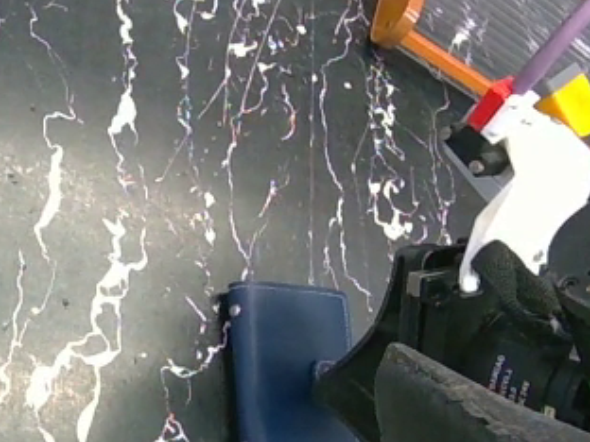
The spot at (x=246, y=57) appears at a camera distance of 19 in.
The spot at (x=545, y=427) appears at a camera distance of 4 in.
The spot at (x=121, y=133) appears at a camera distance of 16 in.
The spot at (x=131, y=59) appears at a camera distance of 17 in.
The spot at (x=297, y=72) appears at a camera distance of 20 in.
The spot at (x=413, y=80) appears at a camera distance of 22 in.
